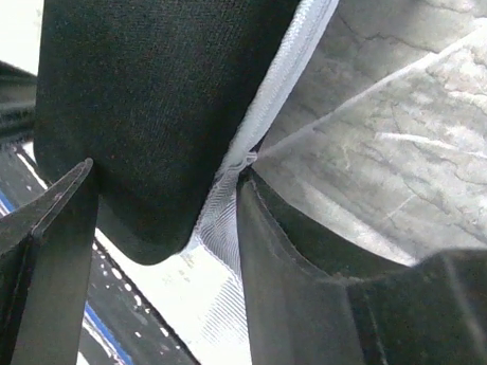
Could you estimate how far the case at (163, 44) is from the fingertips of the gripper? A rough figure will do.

5 cm.

